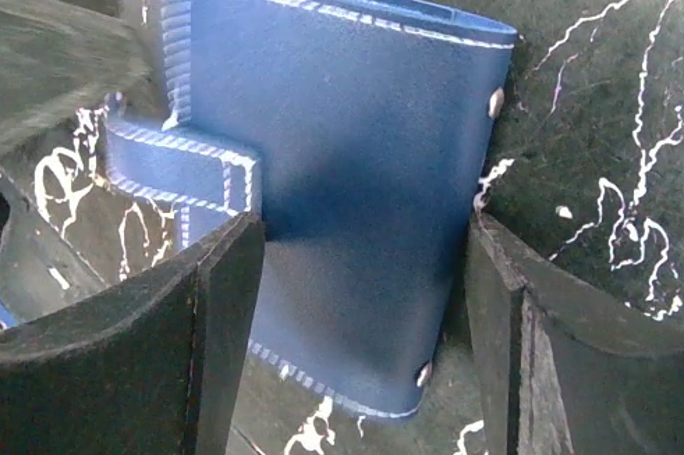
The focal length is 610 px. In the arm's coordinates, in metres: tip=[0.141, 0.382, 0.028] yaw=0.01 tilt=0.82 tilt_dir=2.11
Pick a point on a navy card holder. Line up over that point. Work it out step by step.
Navy card holder: at (336, 78)
Spot straight below the gripper: (360, 226)
Error right in the image ~ 0.001 m
Error up in the image ~ 0.037 m
Image right, in the arm's axes = (cos(yaw), sin(yaw)) = (cos(0.01), sin(0.01)) = (1.000, 0.010)
Image up, in the arm's axes = (-sin(yaw), cos(yaw)) = (-0.010, 1.000)
Move = error right * image right + error up * image up = 0.001 * (1.000, 0.010) + 0.037 * (-0.010, 1.000) = (0.001, 0.037) m
Target = tip + move = (0.141, 0.382) + (0.001, 0.037) = (0.142, 0.419) m
Length of the move = sqrt(0.001**2 + 0.037**2) = 0.037 m
Lined up before moving (within 0.02 m)? 0.037 >= 0.02, so no
